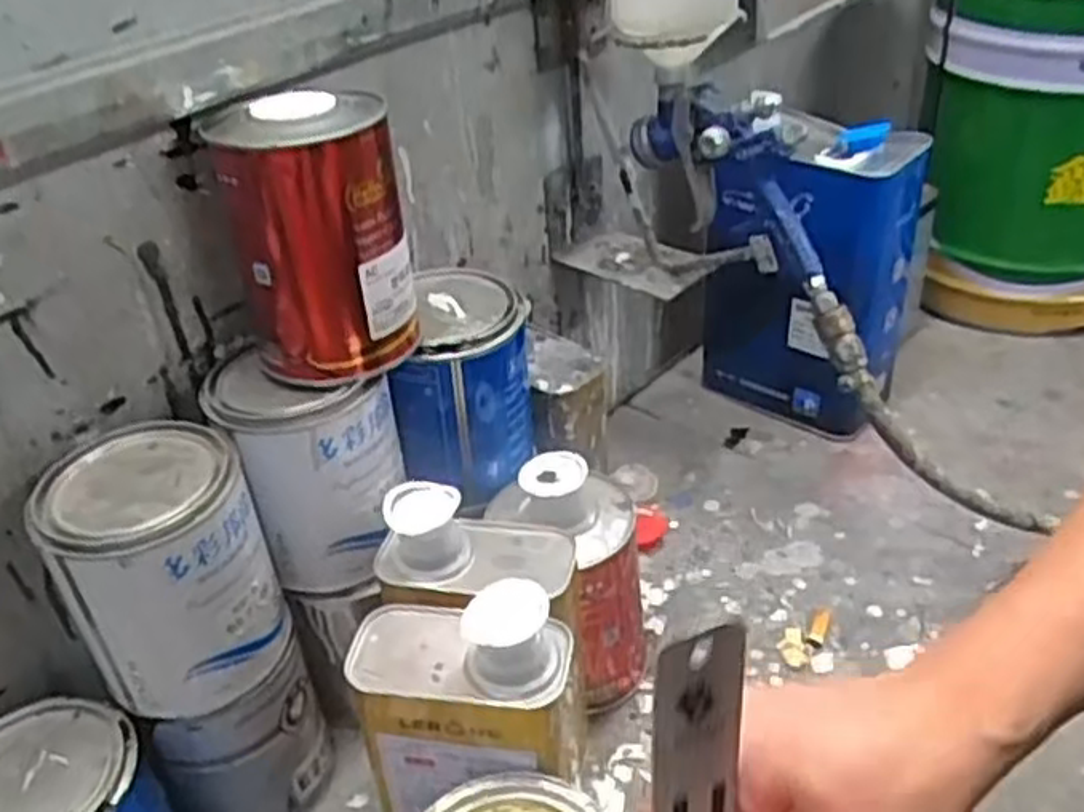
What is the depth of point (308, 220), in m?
0.53
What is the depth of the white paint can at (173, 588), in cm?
56.5
